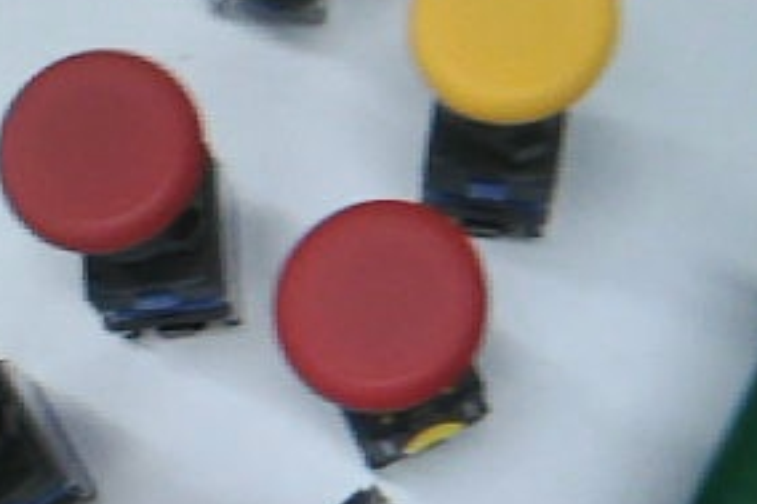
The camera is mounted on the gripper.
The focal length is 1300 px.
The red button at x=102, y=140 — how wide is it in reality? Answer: Approximately 3.7 centimetres.
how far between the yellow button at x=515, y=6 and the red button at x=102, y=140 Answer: About 7.8 centimetres apart.
